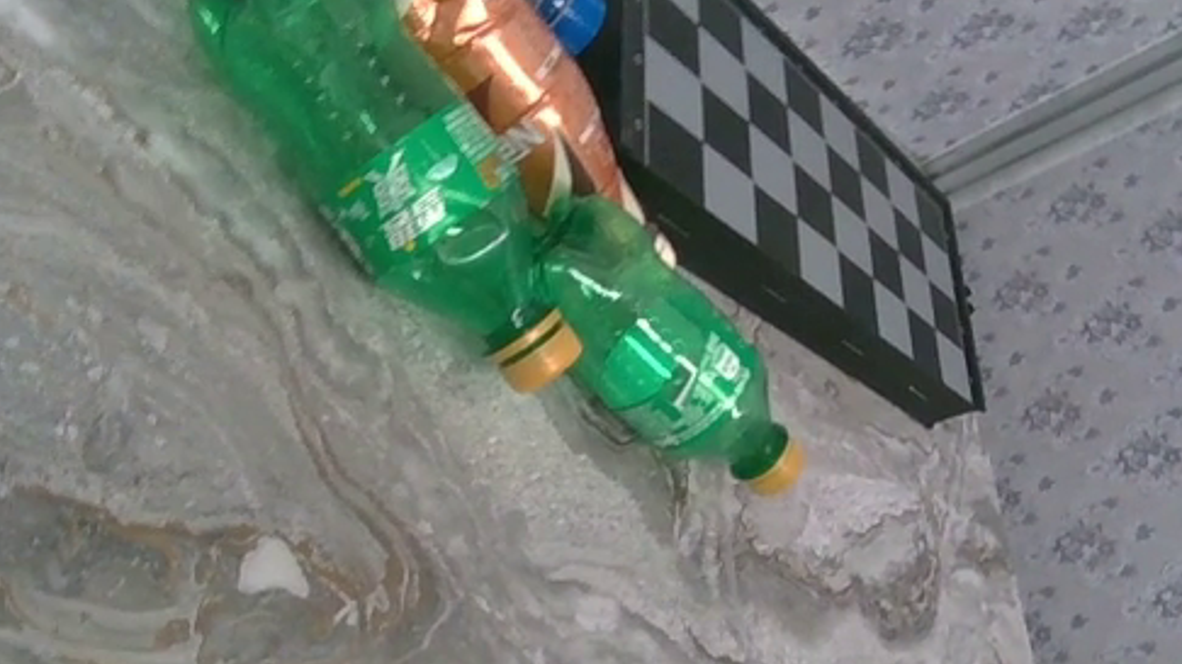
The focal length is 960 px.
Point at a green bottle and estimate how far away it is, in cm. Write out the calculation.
Position in the image: (378, 134)
Edges: (325, 212), (472, 109)
Apparent span = sqrt((472 - 325)**2 + (212 - 109)**2) = 179 px
Real span ~ 5.8 cm
Distance from the camera = focal length * real span / apparent span = 960 * 5.8 / 179 = 31.1 cm
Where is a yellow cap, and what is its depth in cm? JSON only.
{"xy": [777, 480], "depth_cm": 43.2}
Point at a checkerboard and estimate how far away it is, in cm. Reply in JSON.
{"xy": [784, 195], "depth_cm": 51.3}
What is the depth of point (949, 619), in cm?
61.1
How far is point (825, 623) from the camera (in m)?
0.50
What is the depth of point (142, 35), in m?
0.30
